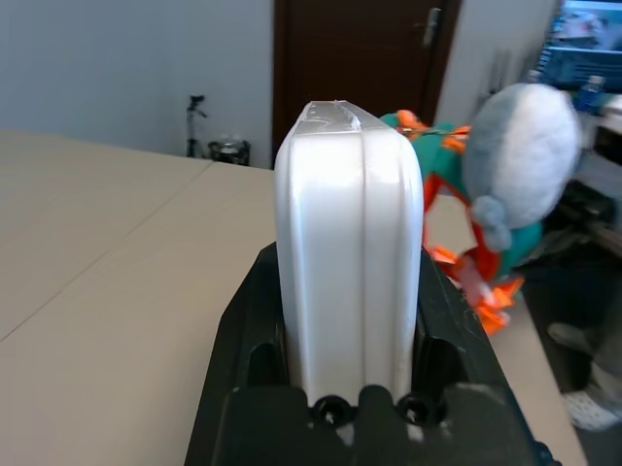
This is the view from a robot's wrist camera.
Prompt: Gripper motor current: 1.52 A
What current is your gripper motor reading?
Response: 1.52 A.

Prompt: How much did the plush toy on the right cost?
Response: I can't tell what the plush toy cost from a photo.

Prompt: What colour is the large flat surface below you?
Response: Pale beige.

Prompt: How far is point (156, 178) away from the point at pixel (349, 194)?
Response: 0.78 m

Prompt: How far is point (278, 146) from where the picture was taken?
Response: 2.52 m

Prompt: What's the distance from my viewpoint to the point at pixel (349, 194)?
Response: 0.08 m

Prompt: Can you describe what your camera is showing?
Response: A shiny white object sits between the black jaws of my gripper above a pale beige surface, with a colourful plush toy to the right and a dark brown door in the background.

